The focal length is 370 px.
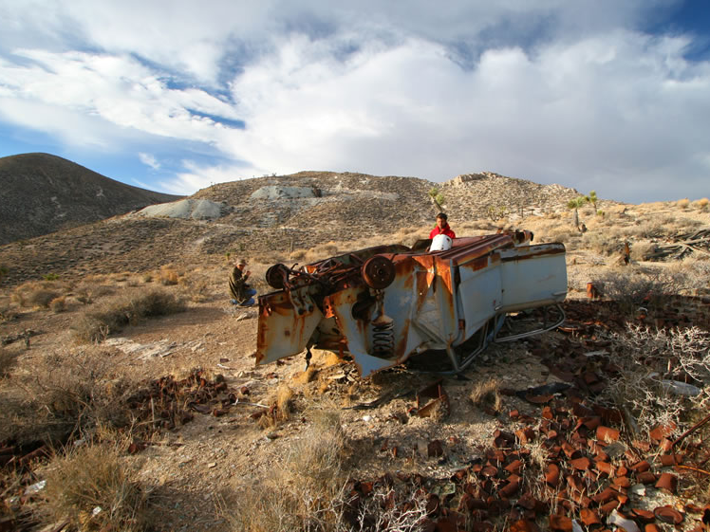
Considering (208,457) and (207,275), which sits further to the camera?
(207,275)

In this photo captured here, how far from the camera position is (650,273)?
31.5 ft

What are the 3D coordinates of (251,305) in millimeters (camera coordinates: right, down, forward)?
(-2879, 1104, 10176)

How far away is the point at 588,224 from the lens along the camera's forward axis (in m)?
22.0

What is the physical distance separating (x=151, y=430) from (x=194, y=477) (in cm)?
111

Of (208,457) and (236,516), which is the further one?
(208,457)

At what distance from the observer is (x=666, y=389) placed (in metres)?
3.41

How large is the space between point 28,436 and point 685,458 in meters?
5.76

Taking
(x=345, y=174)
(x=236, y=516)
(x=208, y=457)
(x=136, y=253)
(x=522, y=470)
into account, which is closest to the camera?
(x=236, y=516)

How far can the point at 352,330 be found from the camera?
3.70 m

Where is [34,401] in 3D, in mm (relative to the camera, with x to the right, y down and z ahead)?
(-3501, 1483, 4017)

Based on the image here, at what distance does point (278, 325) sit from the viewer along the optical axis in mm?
3812

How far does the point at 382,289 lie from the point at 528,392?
1.94 metres

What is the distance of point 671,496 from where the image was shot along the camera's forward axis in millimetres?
2439

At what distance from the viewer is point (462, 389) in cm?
414

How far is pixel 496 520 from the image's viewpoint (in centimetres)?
240

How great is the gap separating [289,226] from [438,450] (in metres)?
37.3

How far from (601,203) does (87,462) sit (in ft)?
149

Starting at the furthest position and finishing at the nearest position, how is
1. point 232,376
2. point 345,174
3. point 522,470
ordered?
point 345,174 → point 232,376 → point 522,470

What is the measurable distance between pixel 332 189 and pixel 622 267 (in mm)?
45685

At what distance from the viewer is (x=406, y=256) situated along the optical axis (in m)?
3.98

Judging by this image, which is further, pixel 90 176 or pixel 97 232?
pixel 90 176

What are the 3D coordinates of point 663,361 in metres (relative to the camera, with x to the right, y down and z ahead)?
(3.55, 1.10, 4.21)
